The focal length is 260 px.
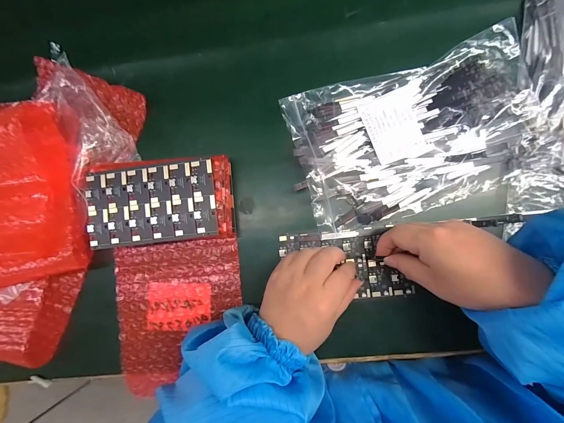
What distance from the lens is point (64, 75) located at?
297 mm

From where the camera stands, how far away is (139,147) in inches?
11.97

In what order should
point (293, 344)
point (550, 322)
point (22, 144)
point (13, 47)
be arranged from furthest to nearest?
point (13, 47) → point (22, 144) → point (293, 344) → point (550, 322)

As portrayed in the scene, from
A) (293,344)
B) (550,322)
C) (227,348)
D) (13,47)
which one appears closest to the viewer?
(550,322)

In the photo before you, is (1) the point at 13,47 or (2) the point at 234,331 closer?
(2) the point at 234,331

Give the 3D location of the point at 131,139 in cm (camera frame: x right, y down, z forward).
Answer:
(-17.3, -8.3, 30.4)

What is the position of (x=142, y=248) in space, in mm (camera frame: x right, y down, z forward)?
(-157, 42, 296)

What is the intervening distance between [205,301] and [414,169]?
0.26m

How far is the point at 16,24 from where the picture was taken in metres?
0.67

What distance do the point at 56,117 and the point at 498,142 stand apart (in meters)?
0.47

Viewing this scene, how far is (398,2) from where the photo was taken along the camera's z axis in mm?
286

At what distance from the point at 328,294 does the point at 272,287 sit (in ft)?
0.18

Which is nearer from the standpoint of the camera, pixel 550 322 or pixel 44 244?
pixel 550 322

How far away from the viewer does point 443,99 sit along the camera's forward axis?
270mm

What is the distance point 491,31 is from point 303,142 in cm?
21.0

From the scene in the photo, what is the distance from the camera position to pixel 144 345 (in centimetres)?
29.0

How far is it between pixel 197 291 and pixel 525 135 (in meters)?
0.36

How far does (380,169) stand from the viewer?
0.27 metres

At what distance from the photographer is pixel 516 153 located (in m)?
0.26

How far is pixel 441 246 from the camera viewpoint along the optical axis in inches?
7.94

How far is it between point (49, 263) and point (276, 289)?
240mm

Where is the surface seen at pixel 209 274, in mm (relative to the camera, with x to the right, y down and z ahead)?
(-79, 69, 289)

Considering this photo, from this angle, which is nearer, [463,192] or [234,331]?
[234,331]
